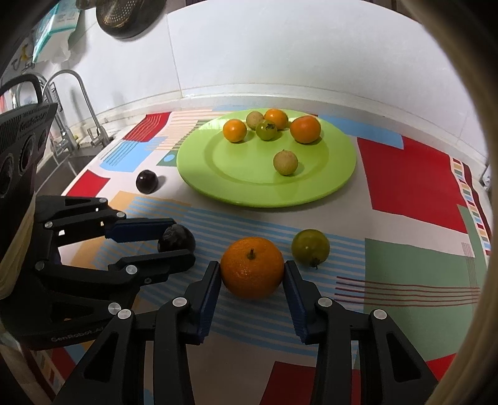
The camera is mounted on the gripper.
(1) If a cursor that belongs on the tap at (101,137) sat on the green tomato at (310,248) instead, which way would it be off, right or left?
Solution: right
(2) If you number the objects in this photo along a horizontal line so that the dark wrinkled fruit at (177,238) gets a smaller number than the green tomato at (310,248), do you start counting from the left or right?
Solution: left
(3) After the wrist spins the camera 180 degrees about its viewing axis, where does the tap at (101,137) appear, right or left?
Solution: right
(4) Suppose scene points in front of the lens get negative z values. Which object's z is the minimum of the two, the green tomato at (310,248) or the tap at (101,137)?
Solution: the tap
